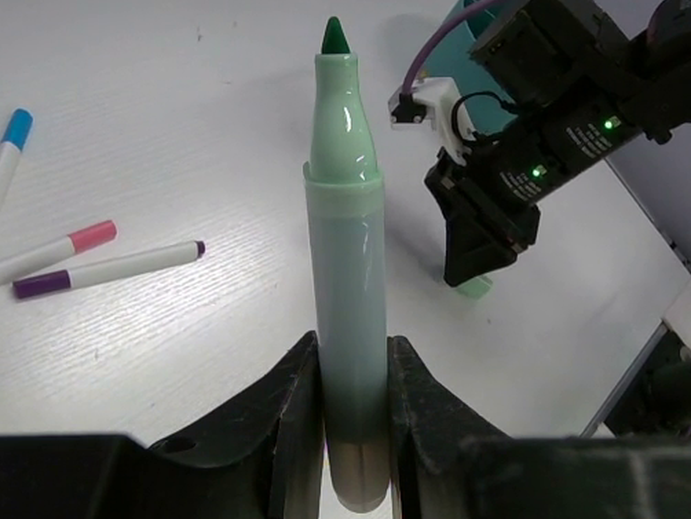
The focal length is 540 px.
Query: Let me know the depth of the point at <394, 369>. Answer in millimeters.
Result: I'd say 112 mm.
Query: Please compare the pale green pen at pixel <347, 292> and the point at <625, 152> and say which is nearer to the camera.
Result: The pale green pen at pixel <347, 292> is closest.
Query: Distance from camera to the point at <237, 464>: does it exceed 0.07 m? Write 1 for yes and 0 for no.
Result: 0
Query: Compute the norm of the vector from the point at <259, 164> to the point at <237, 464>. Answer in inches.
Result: My estimate is 17.4 in.
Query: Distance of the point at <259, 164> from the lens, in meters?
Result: It's about 0.467 m away.
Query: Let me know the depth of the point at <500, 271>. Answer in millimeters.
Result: Roughly 541 mm.
